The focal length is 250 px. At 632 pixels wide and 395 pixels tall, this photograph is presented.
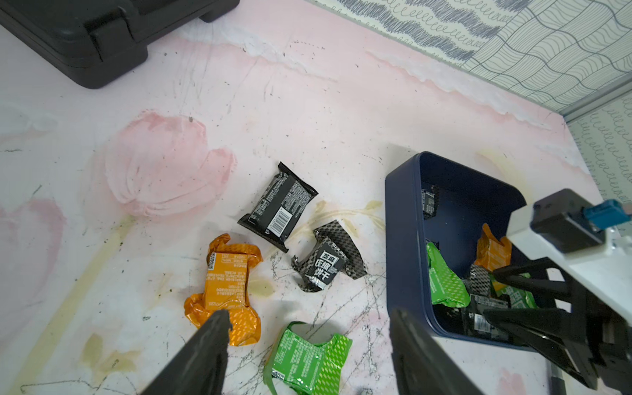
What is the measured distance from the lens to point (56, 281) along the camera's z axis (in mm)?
179

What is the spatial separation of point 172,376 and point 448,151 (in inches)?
17.86

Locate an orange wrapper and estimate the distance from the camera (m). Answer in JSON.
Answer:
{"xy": [229, 286], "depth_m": 0.207}

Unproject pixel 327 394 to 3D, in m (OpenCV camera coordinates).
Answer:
(0.009, 0.153, 0.215)

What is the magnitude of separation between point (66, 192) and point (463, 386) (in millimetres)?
280

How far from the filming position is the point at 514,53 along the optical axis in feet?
1.775

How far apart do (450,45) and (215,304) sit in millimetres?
625

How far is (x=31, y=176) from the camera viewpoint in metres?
0.192

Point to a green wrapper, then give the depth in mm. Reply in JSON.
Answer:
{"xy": [306, 359], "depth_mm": 211}

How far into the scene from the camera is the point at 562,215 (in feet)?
0.576

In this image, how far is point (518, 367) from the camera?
320 millimetres

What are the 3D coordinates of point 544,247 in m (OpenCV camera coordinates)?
(0.170, 0.034, 0.191)

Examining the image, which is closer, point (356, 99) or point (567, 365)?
point (567, 365)

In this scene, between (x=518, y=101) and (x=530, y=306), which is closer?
(x=530, y=306)

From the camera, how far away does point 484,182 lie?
0.343 meters

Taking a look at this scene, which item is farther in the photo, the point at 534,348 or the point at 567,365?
the point at 534,348

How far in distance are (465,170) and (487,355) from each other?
0.681 feet

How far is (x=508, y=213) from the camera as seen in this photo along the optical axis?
0.360 metres

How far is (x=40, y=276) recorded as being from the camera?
0.580 ft
